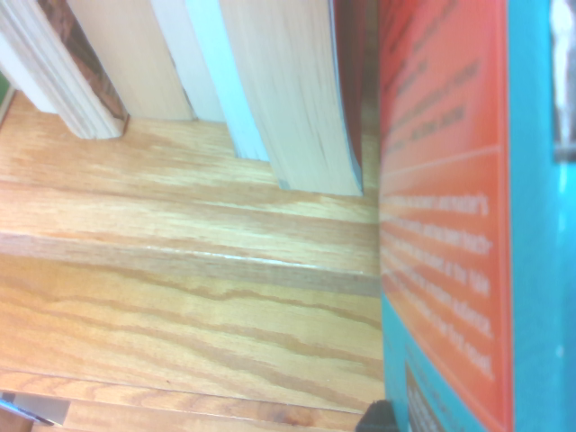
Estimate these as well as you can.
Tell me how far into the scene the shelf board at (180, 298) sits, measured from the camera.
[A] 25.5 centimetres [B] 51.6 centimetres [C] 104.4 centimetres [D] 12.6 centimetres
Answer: [B] 51.6 centimetres
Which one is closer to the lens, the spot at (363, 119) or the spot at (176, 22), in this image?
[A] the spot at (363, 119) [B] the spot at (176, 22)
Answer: [B] the spot at (176, 22)
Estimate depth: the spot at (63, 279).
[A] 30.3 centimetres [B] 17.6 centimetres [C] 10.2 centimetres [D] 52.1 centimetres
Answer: [D] 52.1 centimetres
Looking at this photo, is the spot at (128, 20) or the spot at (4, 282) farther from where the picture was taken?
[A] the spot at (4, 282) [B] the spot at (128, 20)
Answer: [A] the spot at (4, 282)
